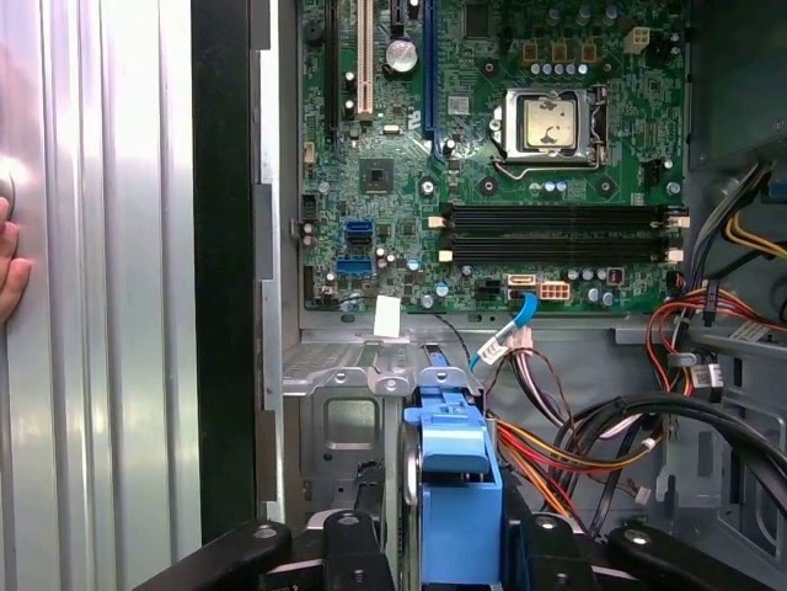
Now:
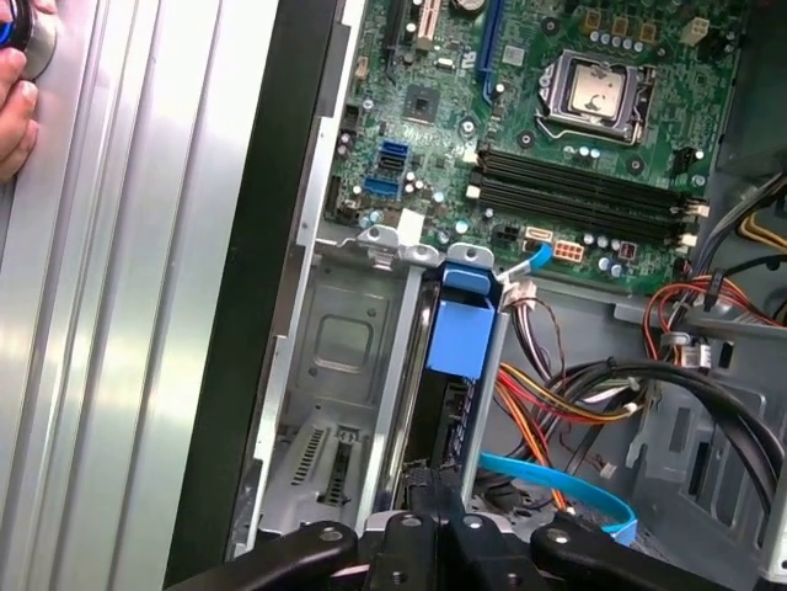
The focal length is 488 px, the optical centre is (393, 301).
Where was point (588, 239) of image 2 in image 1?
[572, 274]
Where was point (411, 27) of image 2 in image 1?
[349, 104]
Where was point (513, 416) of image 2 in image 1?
[530, 479]
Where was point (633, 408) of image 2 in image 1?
[651, 443]
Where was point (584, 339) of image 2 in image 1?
[590, 369]
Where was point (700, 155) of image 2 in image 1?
[669, 165]
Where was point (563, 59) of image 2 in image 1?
[509, 98]
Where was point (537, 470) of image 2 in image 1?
hidden
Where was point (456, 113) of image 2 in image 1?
[414, 176]
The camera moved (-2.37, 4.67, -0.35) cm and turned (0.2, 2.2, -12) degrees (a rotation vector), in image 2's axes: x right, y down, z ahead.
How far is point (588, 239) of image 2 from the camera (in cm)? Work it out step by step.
In image 1: (572, 274)
Lens distortion: small
Without the rotation = (572, 274) rotated by (-0.2, -2.2, 12) degrees = (553, 311)
Shift in y = 311 - 239 = 72 px
Pixels from centre = 311 - 301 = 10 px
Depth = (focal length * move down - pixels from centre * move ahead) / shift = (488 * 4.67 - 10 * (-0.35)) / 72 = (2278.96 - (-3.5)) / 72 = 2282.46 / 72 = 31.7 cm
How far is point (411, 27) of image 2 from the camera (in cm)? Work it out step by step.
In image 1: (349, 104)
Lens distortion: small
Without the rotation = (349, 104) rotated by (-0.2, -2.2, 12) degrees = (372, 99)
Shift in y = 99 - 27 = 72 px
Pixels from centre = 99 - 301 = -202 px
Depth = (focal length * move down - pixels from centre * move ahead) / shift = (488 * 4.67 - (-202) * (-0.35)) / 72 = (2278.96 - 70.7) / 72 = 2208.26 / 72 = 30.7 cm
